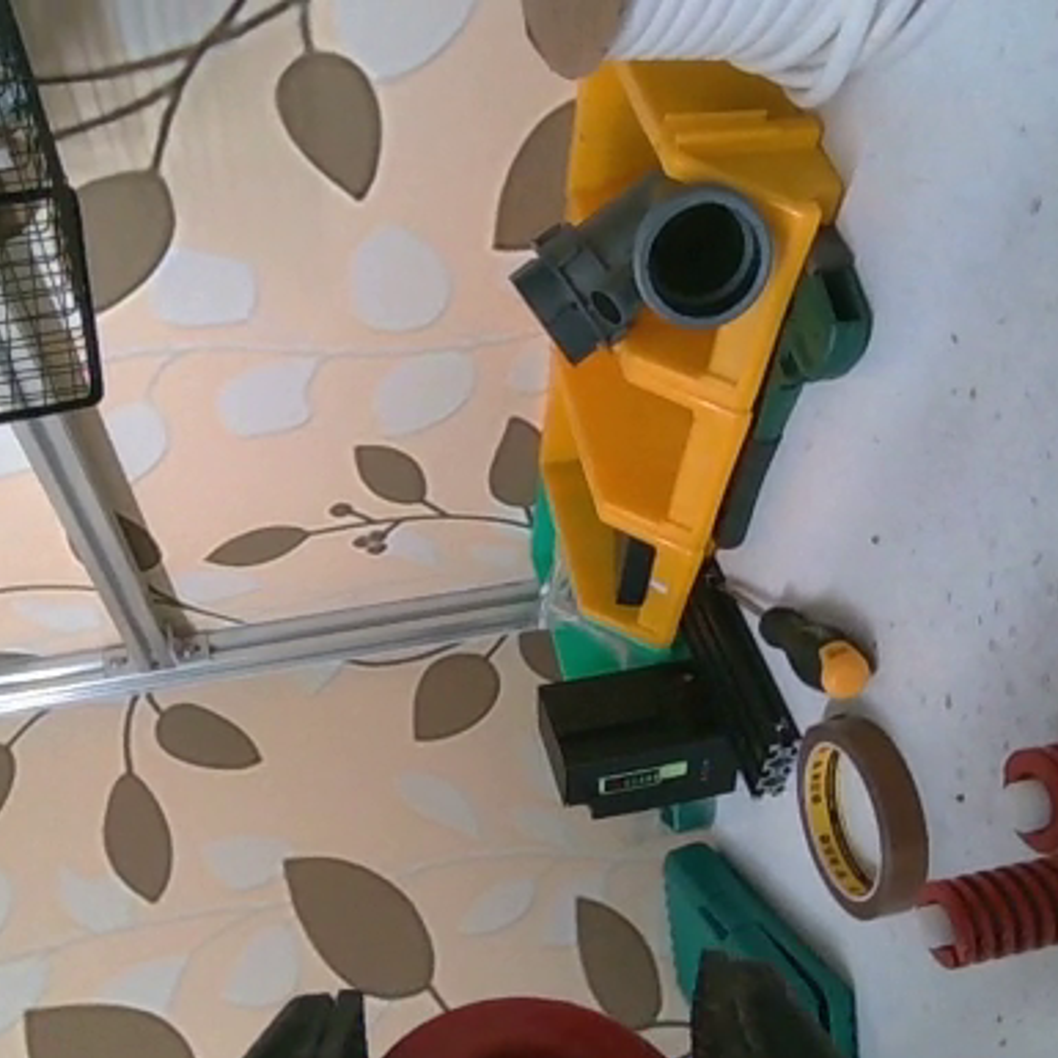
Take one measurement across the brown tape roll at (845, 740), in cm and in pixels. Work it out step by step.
Actual size ≈ 9.6 cm
Opposite edges: (834, 717), (890, 913)
Apparent size = √((890 − 834)² + (913 − 717)²) = 204 px
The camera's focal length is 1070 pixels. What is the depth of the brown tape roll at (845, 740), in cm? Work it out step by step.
Distance from the camera = focal length × actual size ÷ apparent size = 1070 × 9.6 ÷ 204 = 50.4 cm
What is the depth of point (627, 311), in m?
0.479
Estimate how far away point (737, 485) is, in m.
0.595
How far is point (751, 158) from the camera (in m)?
0.457
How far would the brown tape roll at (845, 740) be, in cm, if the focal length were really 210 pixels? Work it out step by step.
Distance from the camera = focal length × actual size ÷ apparent size = 210 × 9.6 ÷ 204 = 9.9 cm
